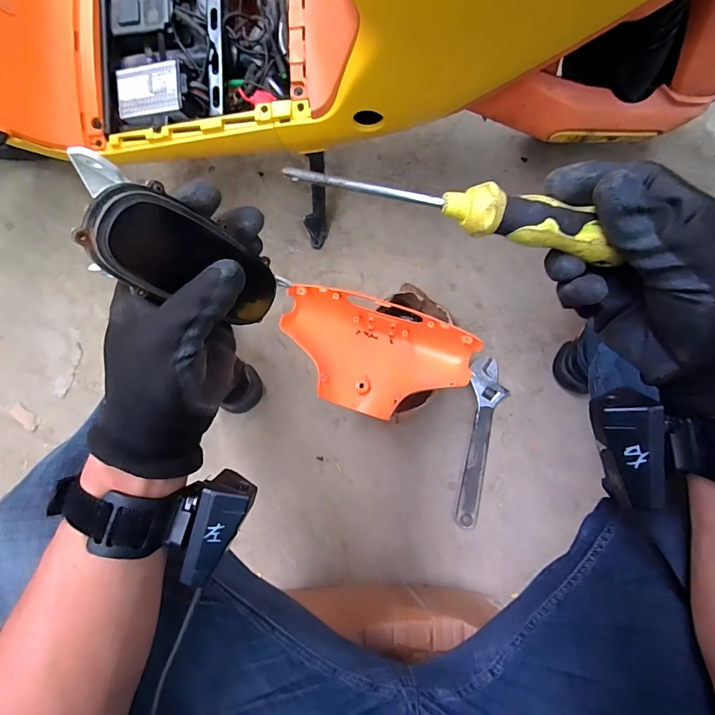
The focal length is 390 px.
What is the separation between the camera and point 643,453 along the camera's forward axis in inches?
8.86

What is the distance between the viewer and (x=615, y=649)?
285 mm

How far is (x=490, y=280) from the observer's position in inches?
29.58

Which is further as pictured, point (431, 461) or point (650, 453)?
point (431, 461)

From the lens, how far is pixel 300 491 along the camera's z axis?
71.9cm

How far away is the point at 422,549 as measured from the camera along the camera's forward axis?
696 millimetres

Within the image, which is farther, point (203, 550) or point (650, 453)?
point (203, 550)

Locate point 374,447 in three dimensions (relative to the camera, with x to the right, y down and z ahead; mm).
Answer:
(32, 170, 727)

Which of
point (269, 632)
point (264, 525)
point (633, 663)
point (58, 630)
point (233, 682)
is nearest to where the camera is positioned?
point (58, 630)

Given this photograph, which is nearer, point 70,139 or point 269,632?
point 269,632

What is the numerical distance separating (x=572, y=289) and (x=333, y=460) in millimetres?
581

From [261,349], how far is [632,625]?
0.65 meters

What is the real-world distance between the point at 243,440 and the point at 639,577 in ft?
2.05

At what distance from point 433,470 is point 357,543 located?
0.19 m

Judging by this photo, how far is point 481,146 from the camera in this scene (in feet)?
2.51

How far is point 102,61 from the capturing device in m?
0.56

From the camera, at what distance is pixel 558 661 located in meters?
0.32

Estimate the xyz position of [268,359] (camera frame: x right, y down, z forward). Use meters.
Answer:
(-0.173, 0.003, 0.751)

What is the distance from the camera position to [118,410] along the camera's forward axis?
21.5cm

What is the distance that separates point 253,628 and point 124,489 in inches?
7.93

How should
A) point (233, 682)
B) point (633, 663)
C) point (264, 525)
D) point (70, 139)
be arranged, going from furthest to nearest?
point (264, 525) > point (70, 139) > point (233, 682) > point (633, 663)

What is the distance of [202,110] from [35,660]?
656 millimetres

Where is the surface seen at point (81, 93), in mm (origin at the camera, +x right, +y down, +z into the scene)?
(-397, -379, 554)
